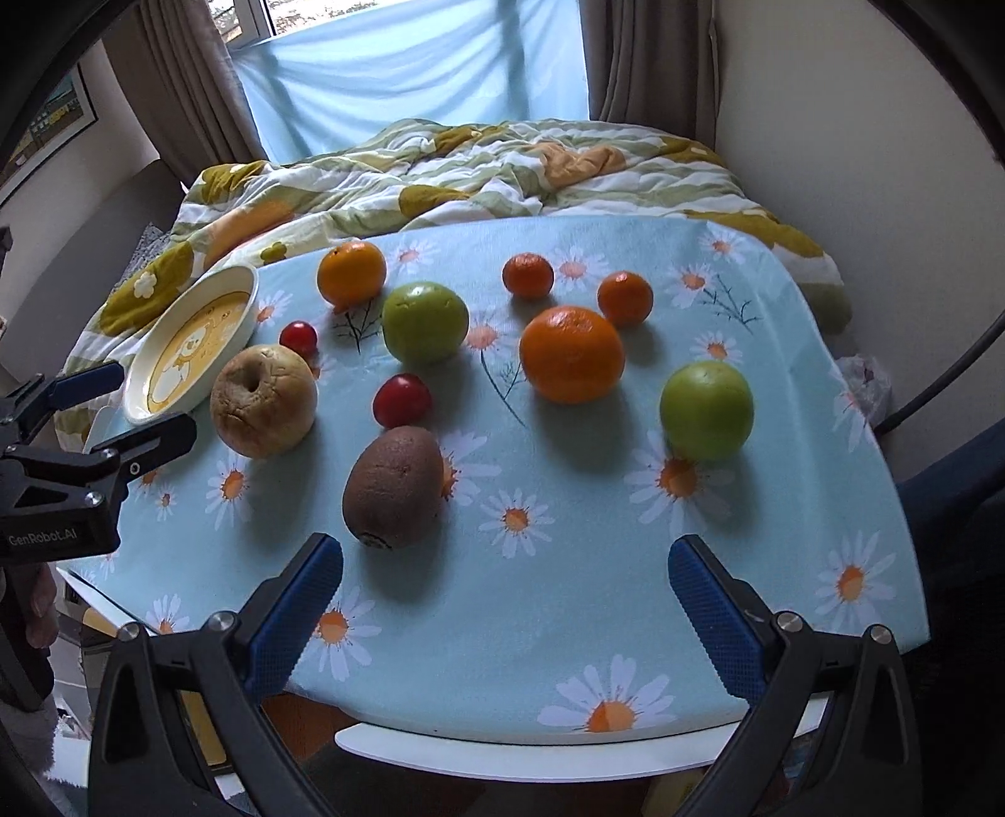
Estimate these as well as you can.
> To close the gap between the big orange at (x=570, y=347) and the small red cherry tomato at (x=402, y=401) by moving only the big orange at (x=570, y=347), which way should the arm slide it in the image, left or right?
left
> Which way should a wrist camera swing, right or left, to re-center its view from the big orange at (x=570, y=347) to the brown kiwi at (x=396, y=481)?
left
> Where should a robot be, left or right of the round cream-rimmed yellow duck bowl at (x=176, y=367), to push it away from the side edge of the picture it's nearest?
left
